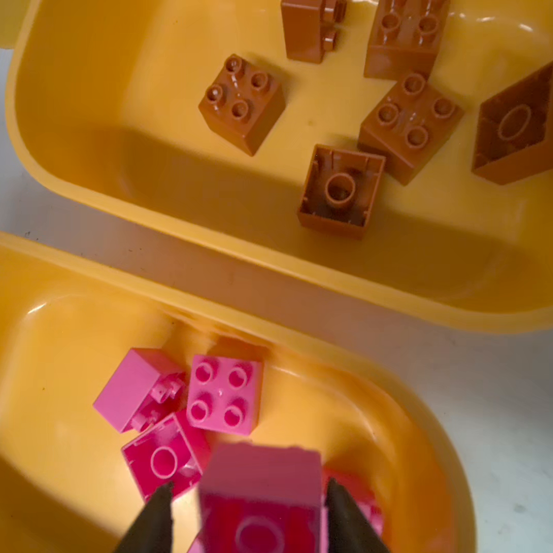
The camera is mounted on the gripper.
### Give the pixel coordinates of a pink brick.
260,524

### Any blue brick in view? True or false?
false

